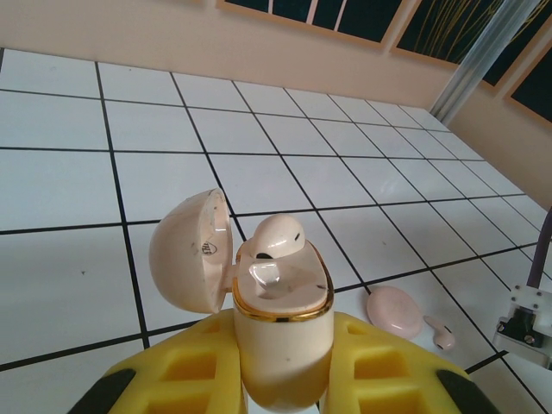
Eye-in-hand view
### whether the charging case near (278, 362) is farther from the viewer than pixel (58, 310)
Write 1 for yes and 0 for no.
0

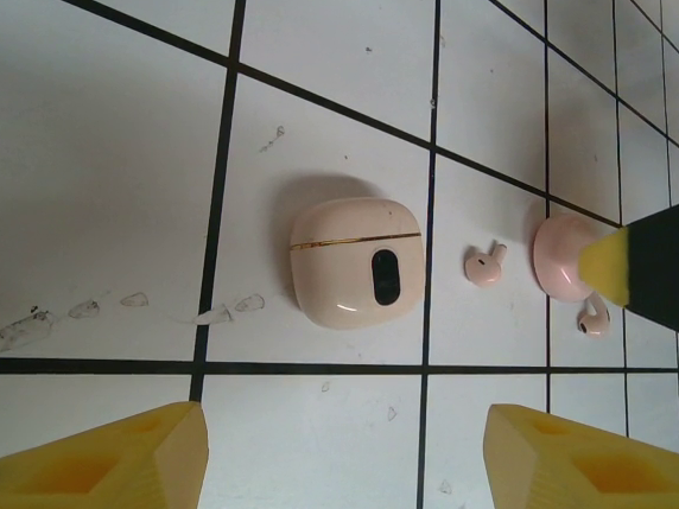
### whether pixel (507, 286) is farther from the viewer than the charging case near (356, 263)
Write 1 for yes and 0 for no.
1

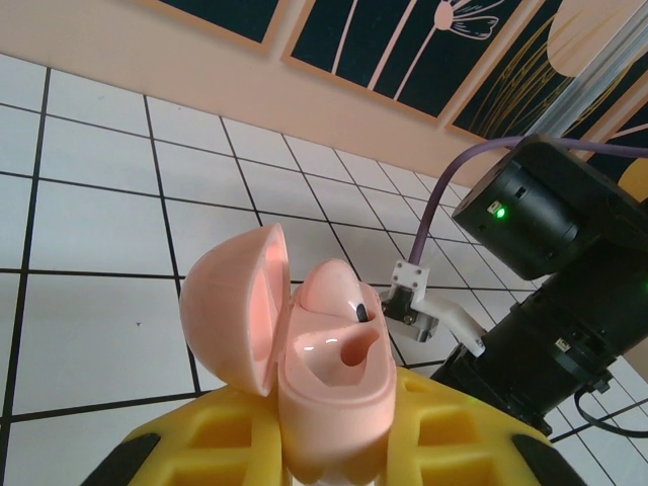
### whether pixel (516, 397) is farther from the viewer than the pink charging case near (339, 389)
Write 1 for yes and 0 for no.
1

